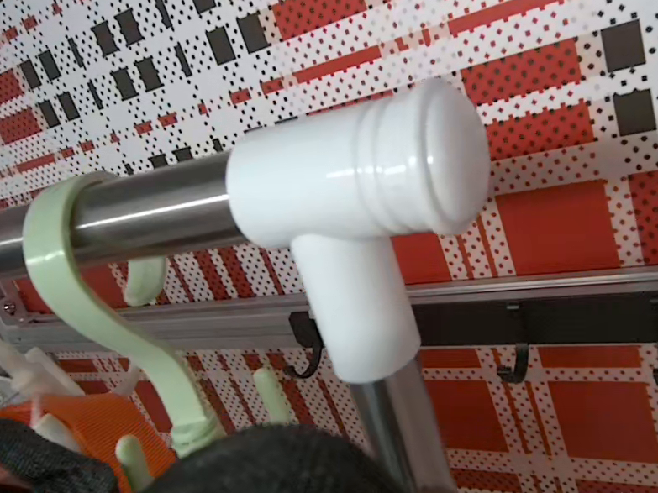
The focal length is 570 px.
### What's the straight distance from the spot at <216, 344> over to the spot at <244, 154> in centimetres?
Close to 39.7cm.

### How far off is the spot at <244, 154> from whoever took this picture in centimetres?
Estimated at 13.0cm.

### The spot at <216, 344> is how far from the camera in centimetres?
Approximately 50.8cm.

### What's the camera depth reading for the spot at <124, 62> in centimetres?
The depth is 45.9cm.

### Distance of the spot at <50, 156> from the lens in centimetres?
It's 56.1cm away.

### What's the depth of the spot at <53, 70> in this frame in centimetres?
50.6cm.

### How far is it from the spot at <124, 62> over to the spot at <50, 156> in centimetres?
I get 15.2cm.

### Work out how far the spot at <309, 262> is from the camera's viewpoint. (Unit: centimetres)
It's 12.9cm away.

